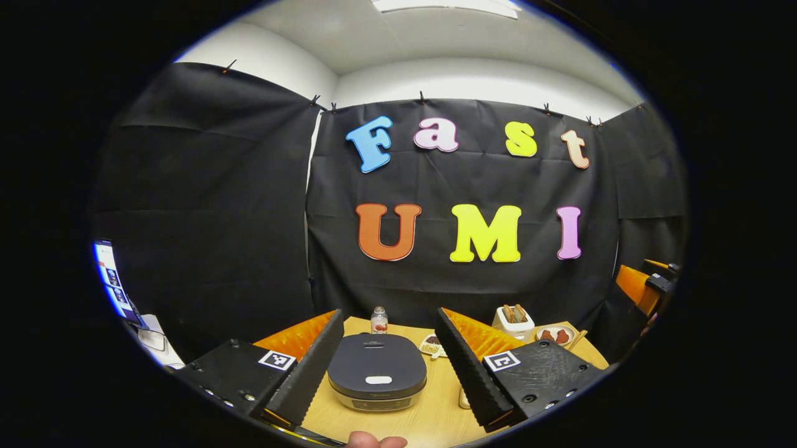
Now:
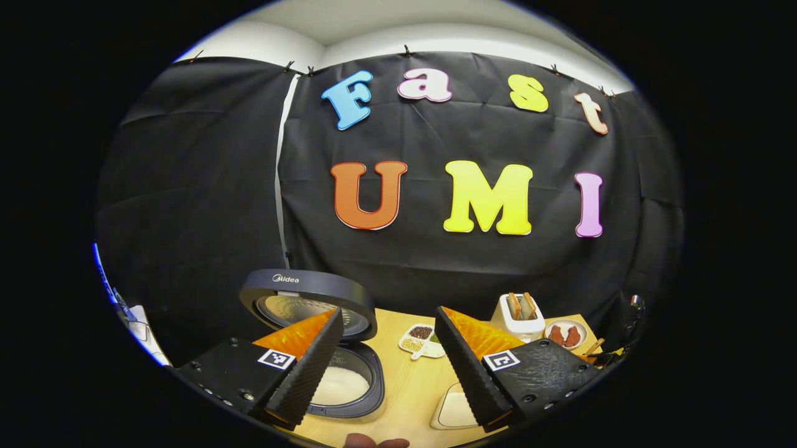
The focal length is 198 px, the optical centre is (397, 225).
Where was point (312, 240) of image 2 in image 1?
[336, 268]
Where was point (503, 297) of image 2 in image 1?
[499, 309]
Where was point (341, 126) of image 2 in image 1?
[364, 169]
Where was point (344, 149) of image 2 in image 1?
[367, 190]
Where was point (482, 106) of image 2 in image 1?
[482, 155]
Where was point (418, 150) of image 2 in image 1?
[430, 195]
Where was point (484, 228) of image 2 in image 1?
[482, 257]
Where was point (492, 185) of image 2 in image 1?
[488, 224]
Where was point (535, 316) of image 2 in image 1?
[526, 319]
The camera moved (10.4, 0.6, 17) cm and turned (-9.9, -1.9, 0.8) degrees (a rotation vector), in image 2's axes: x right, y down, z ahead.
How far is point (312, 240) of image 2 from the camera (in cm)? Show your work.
In image 1: (336, 268)
Lens distortion: too large to triangulate
Depth: about 83.4 cm
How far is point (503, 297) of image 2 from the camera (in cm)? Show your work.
In image 1: (499, 309)
Lens distortion: too large to triangulate
Depth: about 52.0 cm
